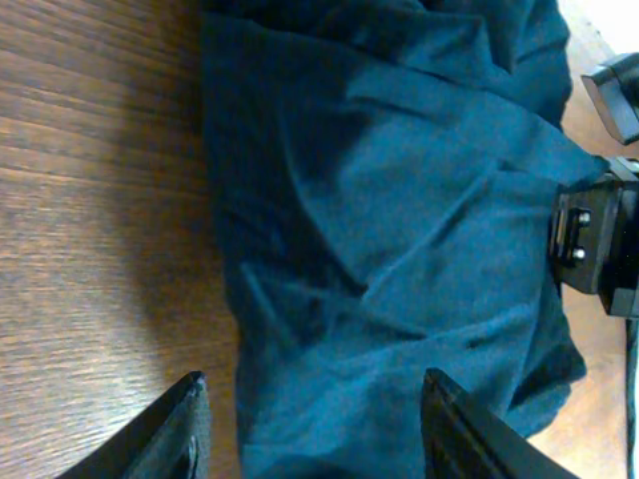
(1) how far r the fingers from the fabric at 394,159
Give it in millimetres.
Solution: ~76 mm.
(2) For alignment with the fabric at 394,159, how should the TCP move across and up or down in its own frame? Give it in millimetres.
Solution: 25 mm to the right, 35 mm up.
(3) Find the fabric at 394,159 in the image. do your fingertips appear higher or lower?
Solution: Lower.
